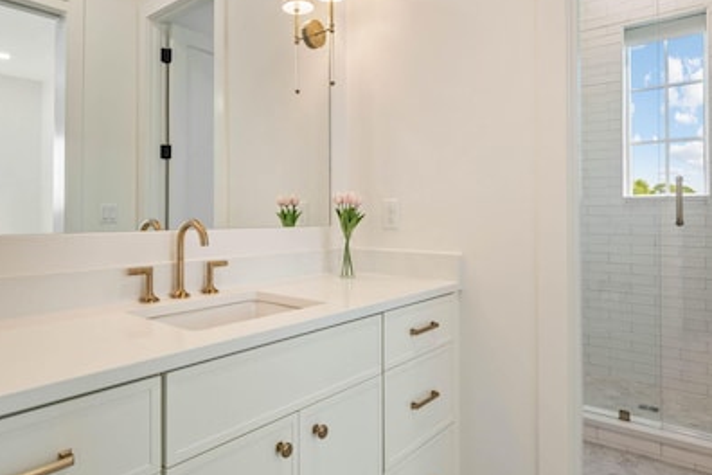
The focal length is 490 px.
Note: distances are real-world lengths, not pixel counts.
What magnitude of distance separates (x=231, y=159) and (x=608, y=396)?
7.90 ft

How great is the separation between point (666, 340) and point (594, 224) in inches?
28.7

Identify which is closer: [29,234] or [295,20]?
[29,234]

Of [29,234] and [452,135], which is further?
[452,135]

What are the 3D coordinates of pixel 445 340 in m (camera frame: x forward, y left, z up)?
(1.74, -0.30, -0.35)

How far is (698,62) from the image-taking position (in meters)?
2.67

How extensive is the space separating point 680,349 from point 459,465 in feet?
5.41

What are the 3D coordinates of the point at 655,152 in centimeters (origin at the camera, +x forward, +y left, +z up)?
(284, -168, 49)

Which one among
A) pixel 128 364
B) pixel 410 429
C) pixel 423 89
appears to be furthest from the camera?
pixel 423 89

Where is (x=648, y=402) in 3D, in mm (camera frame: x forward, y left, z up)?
(2709, -1524, -855)

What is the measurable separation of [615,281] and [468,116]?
5.68 ft

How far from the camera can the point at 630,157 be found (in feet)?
9.60

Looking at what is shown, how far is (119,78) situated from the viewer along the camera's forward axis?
1378 millimetres

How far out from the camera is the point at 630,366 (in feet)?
9.34

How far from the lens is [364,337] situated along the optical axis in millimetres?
1354

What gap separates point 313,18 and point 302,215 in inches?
32.1

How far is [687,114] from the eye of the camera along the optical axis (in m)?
2.73

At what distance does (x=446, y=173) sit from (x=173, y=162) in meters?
0.97

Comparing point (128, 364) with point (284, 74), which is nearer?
point (128, 364)

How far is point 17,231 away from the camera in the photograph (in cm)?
118

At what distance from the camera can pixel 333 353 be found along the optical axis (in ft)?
4.10

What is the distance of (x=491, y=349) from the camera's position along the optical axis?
5.76 ft

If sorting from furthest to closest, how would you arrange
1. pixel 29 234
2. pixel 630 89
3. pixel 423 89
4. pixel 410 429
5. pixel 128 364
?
1. pixel 630 89
2. pixel 423 89
3. pixel 410 429
4. pixel 29 234
5. pixel 128 364
